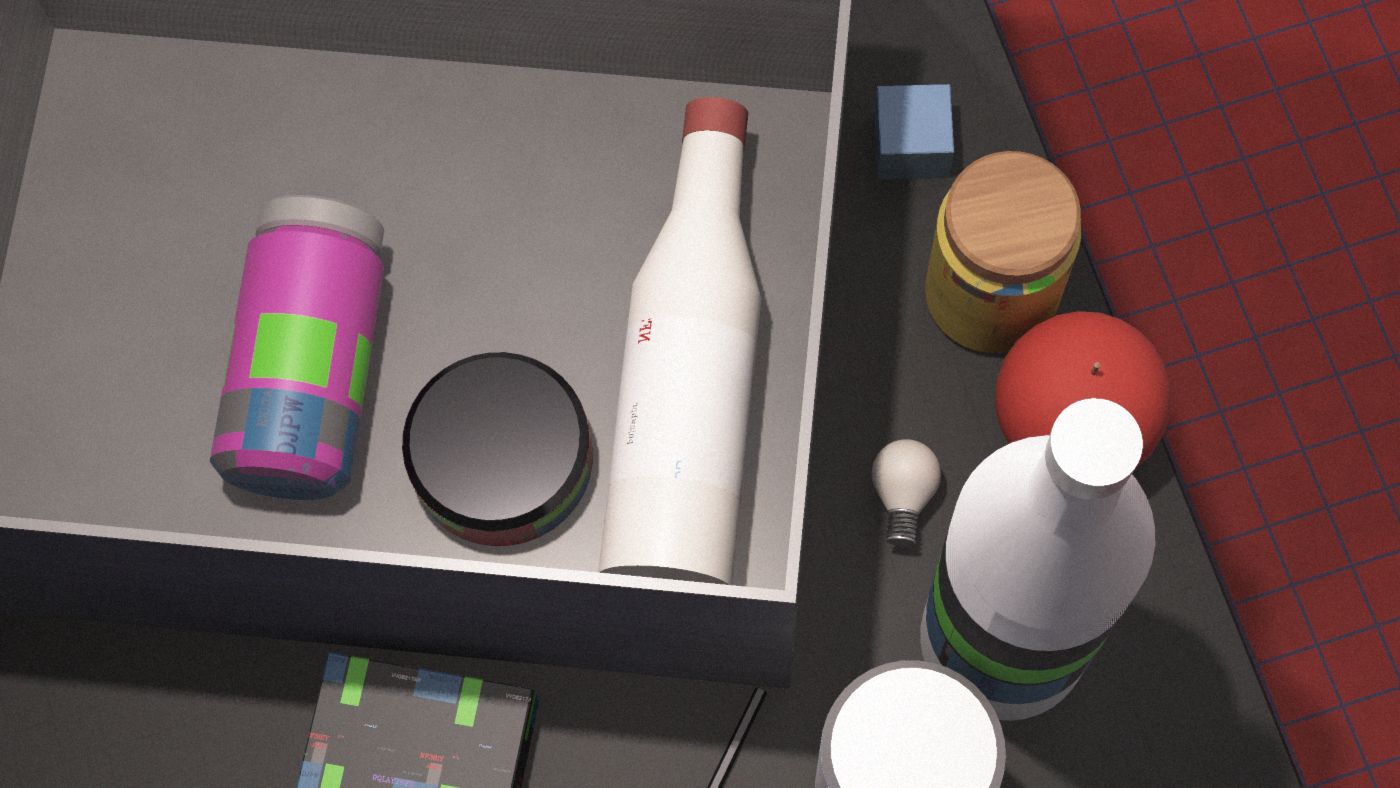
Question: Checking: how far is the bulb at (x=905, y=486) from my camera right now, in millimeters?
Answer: 1035

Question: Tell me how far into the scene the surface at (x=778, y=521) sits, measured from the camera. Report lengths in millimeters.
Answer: 1058

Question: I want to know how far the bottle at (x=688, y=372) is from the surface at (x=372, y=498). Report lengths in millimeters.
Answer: 165

